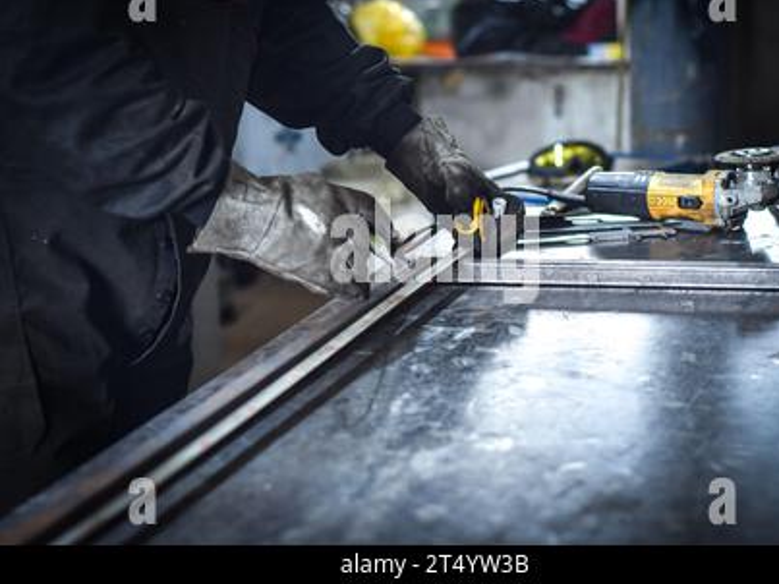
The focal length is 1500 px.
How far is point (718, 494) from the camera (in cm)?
148.6
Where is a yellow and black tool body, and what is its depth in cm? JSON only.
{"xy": [663, 196], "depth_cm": 232.5}
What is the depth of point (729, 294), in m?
2.015
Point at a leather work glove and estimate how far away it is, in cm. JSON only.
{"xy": [294, 229], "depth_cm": 189.7}
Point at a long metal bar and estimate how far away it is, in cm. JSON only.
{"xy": [254, 407], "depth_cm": 163.8}
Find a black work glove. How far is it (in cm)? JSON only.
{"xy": [443, 173], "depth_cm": 235.9}
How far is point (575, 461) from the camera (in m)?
1.547
